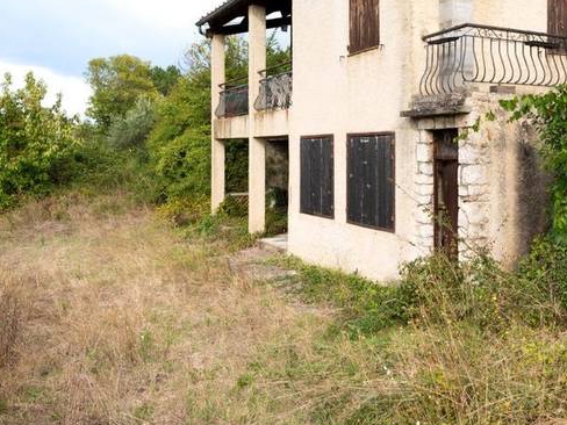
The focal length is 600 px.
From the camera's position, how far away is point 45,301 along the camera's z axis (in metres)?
9.73

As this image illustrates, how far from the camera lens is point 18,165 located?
21.0 metres

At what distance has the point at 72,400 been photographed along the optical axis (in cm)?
603

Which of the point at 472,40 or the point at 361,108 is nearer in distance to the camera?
the point at 472,40

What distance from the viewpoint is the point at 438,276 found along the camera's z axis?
23.5ft

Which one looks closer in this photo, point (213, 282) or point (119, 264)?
point (213, 282)

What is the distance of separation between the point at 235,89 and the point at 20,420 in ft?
38.1

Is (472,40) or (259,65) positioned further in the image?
(259,65)

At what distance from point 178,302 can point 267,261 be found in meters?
3.50

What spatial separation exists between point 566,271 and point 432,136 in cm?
302

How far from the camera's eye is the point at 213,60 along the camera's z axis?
17159mm

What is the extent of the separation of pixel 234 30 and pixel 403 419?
14392mm

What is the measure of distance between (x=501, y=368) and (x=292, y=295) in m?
5.57

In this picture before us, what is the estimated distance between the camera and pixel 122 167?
77.0 ft

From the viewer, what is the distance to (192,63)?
114ft

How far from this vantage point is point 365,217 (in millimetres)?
10139

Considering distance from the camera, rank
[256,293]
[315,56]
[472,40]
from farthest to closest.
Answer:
1. [315,56]
2. [256,293]
3. [472,40]

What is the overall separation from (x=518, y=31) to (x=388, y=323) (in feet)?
14.1

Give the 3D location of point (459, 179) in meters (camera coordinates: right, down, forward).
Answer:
(2.35, -0.44, 7.65)

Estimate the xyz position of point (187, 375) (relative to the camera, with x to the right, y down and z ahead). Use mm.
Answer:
(-836, 1541, 6429)

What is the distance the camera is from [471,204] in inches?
300

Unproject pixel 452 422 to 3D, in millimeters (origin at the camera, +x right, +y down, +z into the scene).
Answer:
(1172, 1416, 4103)

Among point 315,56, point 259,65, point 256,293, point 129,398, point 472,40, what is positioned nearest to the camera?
point 129,398
